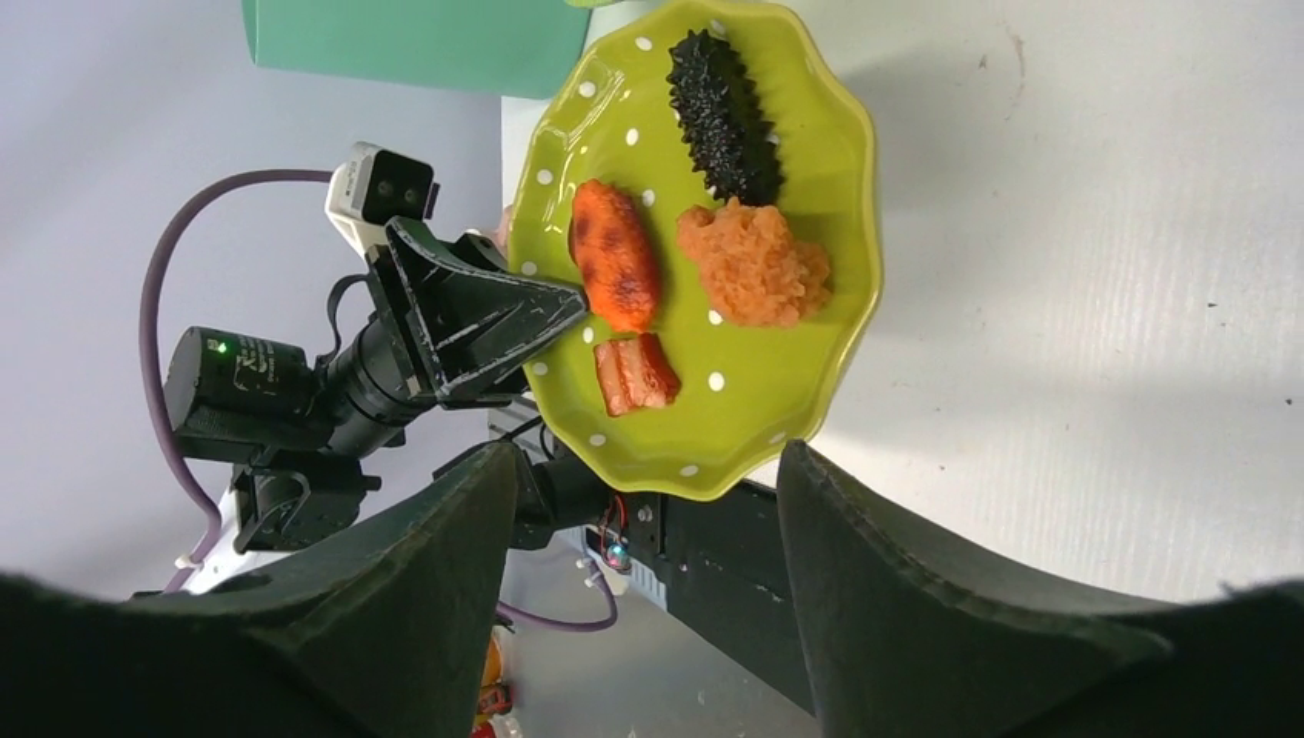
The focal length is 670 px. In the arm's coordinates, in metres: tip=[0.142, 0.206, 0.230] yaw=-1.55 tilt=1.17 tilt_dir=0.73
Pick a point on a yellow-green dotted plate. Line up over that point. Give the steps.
Yellow-green dotted plate: pixel (758, 372)
Spot straight below the gripper: (1100, 385)
Offset right in the image ≈ -0.059 m
Offset up in the image ≈ 0.008 m
Image right, in the arm's axes = (cos(yaw), sin(yaw)) = (cos(-1.55), sin(-1.55)) = (0.021, -1.000)
Image up, in the arm's axes = (-sin(yaw), cos(yaw)) = (1.000, 0.021)
Move = offset right × image right + offset up × image up = -0.059 × (0.021, -1.000) + 0.008 × (1.000, 0.021) = (0.007, 0.059) m
New position = tip + move = (0.142, 0.206) + (0.007, 0.059) = (0.149, 0.265) m
Distance to move = √(0.007² + 0.059²) = 0.059 m
Lined up to begin with (within 0.02 m)? 0.059 ≥ 0.02, so no
